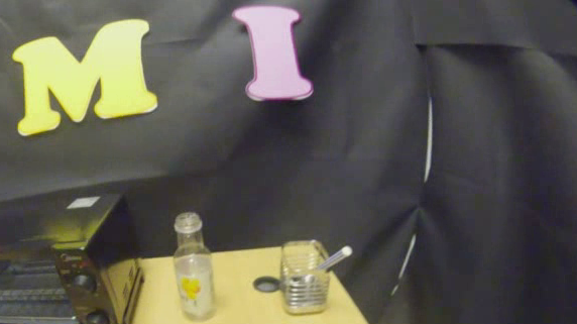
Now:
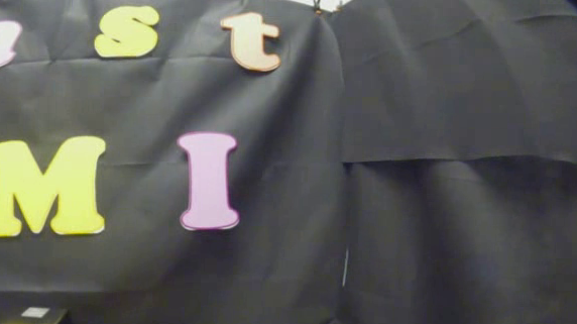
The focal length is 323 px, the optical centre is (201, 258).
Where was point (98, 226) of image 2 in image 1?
[150, 104]
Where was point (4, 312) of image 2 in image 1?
[47, 209]
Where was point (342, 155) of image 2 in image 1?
[413, 38]
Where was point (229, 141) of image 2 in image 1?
[291, 14]
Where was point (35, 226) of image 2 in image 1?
[77, 114]
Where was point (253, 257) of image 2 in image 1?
[329, 133]
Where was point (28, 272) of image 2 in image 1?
[73, 165]
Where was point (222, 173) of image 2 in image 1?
[288, 42]
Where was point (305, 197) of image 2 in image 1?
[380, 74]
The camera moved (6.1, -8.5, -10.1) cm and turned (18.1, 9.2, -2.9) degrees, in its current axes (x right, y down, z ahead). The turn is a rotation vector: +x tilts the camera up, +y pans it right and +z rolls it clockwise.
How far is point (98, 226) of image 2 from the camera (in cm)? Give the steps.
In image 1: (150, 104)
Lens distortion: too large to triangulate
Estimated depth ≈ 84.8 cm
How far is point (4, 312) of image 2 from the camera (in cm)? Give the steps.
In image 1: (47, 209)
Lens distortion: too large to triangulate
Estimated depth ≈ 63.2 cm
